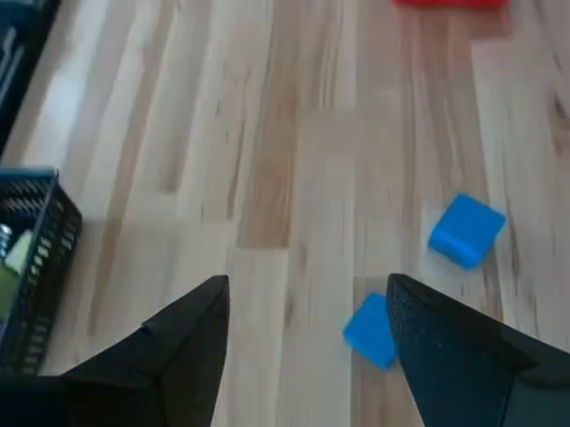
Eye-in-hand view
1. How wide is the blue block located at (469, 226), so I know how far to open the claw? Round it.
About 3 cm.
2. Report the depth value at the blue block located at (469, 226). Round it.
Roughly 23 cm.
